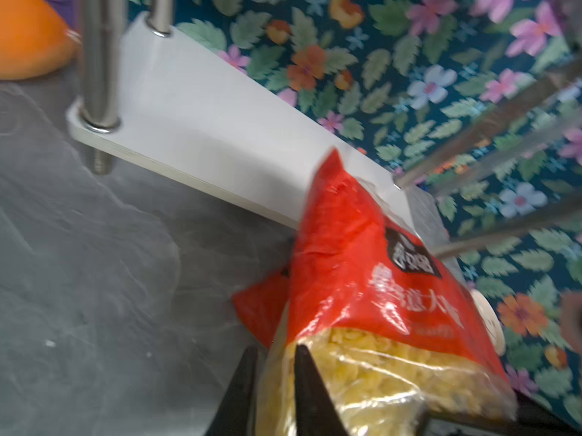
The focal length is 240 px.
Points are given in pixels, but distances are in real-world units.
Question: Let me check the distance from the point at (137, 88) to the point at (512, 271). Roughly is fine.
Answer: 87 cm

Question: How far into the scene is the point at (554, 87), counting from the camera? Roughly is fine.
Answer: 34 cm

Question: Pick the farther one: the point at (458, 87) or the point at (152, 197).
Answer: the point at (458, 87)

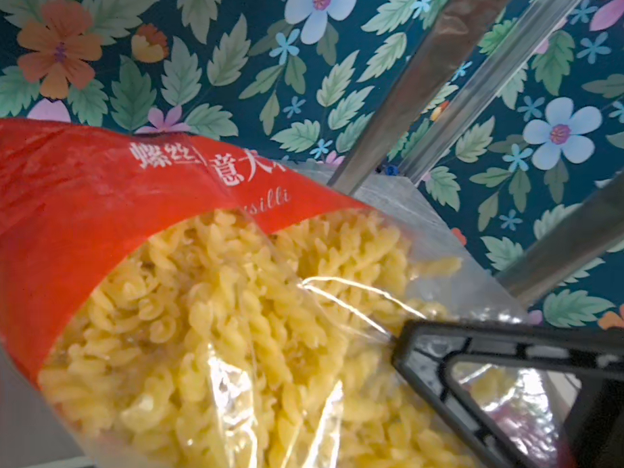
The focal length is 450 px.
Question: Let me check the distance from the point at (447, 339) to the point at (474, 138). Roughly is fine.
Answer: 70 cm

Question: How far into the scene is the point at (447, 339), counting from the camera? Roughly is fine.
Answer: 14 cm

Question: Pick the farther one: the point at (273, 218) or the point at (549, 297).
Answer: the point at (549, 297)

